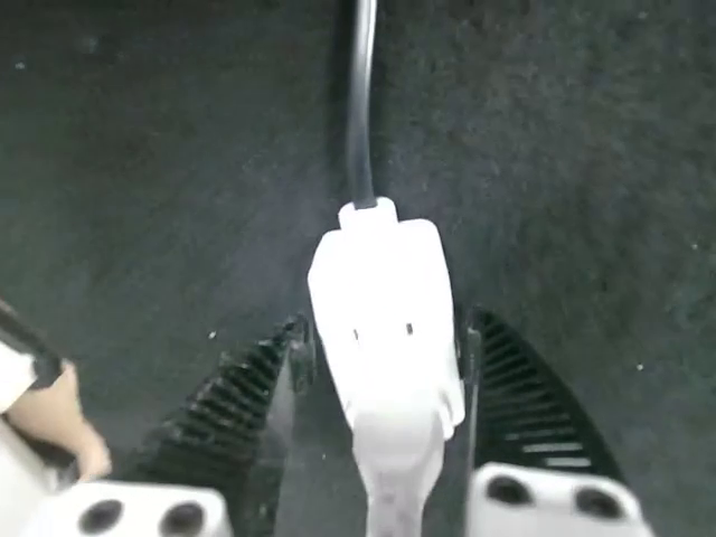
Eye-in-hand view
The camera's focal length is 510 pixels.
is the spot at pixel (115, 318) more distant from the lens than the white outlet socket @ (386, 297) yes
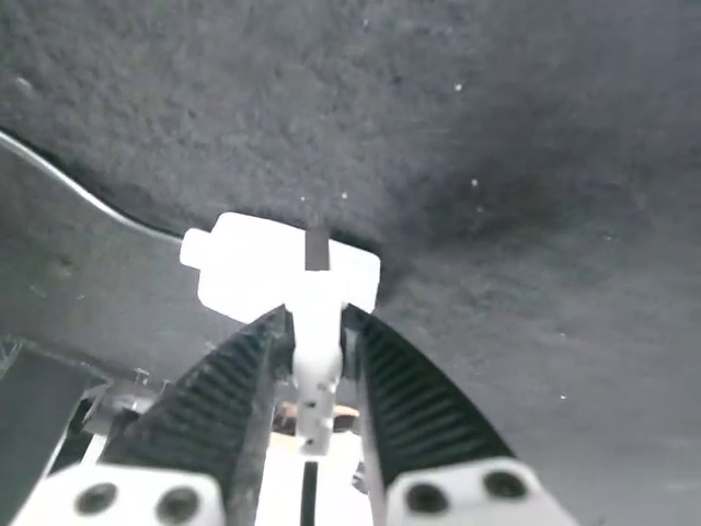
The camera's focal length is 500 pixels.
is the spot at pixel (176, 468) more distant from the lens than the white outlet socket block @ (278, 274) no
